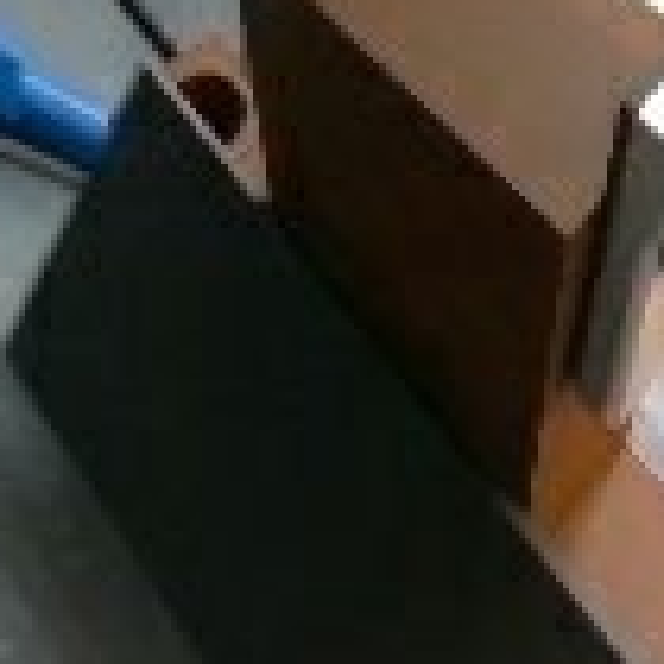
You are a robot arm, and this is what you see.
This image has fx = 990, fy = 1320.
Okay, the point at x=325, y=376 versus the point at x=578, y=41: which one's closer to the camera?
point at x=578, y=41
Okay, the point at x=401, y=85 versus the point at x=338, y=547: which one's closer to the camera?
point at x=401, y=85
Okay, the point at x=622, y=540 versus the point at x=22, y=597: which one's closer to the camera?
point at x=22, y=597
